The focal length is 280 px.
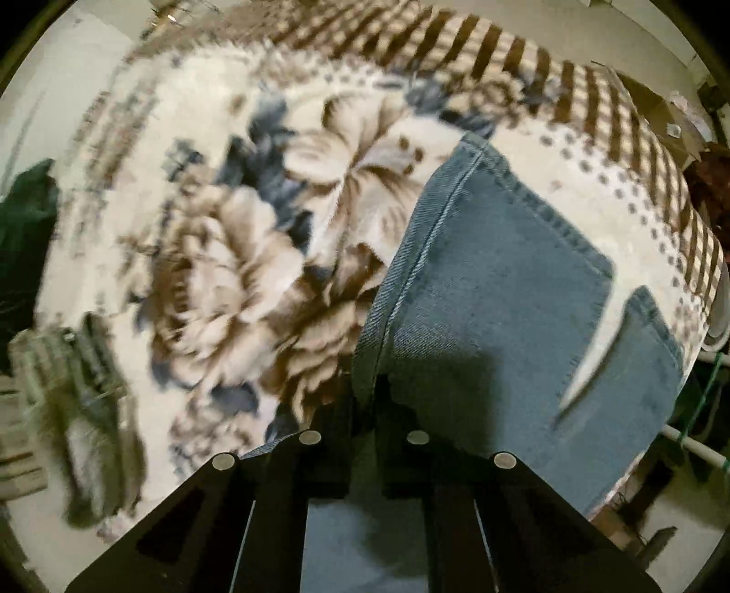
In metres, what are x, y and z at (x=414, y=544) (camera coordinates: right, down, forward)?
(0.022, 0.105, 0.091)

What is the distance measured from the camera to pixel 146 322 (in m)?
0.130

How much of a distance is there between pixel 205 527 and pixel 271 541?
0.053 ft

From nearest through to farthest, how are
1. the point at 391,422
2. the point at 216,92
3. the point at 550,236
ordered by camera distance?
the point at 391,422
the point at 550,236
the point at 216,92

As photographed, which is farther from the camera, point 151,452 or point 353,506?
point 151,452

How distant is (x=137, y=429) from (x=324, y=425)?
0.530 ft

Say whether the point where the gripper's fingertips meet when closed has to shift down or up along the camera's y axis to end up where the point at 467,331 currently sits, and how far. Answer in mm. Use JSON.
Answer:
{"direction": "up", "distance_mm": 28}

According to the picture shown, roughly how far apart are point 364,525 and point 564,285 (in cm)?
13.4

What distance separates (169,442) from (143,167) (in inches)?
7.52

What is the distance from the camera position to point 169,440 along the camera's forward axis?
12.5 centimetres

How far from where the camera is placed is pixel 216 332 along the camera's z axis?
11.8 cm

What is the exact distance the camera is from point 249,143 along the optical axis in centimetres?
11.8

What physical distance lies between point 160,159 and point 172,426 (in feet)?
0.567

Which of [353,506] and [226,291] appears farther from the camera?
[226,291]

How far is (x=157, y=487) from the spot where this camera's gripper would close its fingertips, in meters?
0.178

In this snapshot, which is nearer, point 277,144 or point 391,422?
point 391,422

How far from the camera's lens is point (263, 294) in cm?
11.3

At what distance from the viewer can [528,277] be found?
0.100 m

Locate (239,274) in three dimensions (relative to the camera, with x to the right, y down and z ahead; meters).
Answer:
(-0.055, -0.016, 0.115)

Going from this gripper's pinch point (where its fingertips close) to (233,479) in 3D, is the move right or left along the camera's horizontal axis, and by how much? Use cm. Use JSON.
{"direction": "left", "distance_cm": 3.3}

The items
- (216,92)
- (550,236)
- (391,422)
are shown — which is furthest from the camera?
(216,92)

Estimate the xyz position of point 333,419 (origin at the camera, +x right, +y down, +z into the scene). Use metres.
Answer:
(-0.009, 0.034, 0.081)

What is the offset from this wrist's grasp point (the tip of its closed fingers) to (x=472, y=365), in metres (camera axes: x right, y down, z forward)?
(0.041, -0.015, -0.028)

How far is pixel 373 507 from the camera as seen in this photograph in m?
0.093

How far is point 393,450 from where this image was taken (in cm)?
6.8

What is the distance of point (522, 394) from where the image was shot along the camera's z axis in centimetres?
10.0

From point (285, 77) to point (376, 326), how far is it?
15.1 cm
